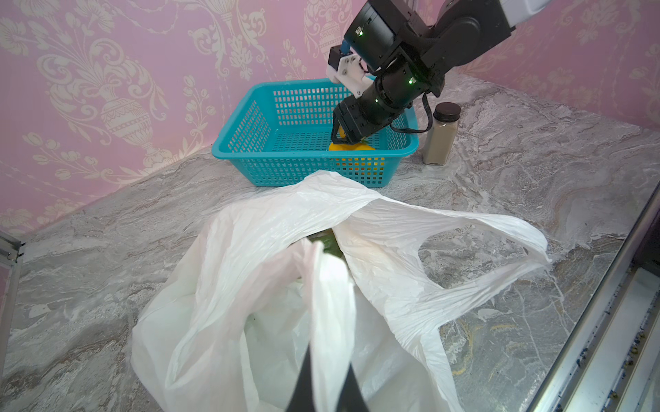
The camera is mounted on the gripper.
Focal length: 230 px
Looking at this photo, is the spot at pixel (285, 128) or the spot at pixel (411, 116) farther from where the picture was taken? the spot at pixel (285, 128)
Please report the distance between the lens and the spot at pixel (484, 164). 46.0 centimetres
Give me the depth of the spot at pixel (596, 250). 33.3 centimetres
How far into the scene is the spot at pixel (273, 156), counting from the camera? 37.7 centimetres
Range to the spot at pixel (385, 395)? 25.4 centimetres
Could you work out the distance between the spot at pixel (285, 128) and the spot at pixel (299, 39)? 24.0 centimetres
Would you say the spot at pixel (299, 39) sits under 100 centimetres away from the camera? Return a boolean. true
